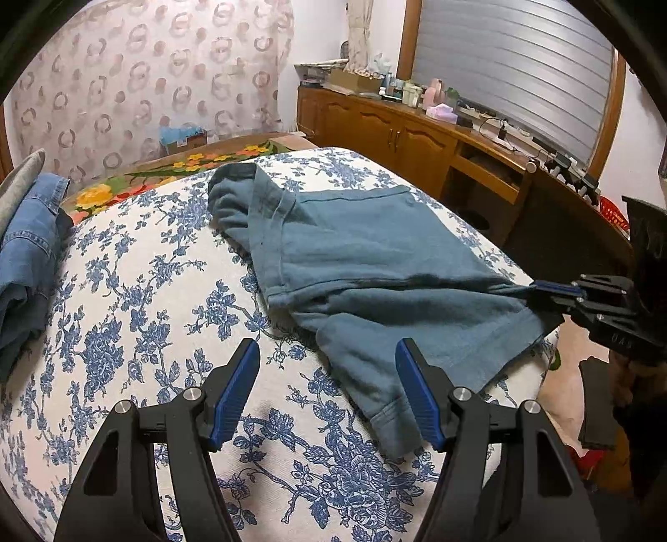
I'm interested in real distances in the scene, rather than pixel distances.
point (427, 404) to point (197, 395) straight line: 76 mm
Euclidean distance point (535, 182) to point (120, 233): 829 mm
measured depth of point (535, 182): 461 mm
range to point (284, 245): 194 mm
closest to lens, point (197, 395) or point (120, 233): point (197, 395)
camera range to point (437, 196): 1209 mm
point (151, 292) camera distance: 180 mm
camera range to point (427, 404): 74 mm
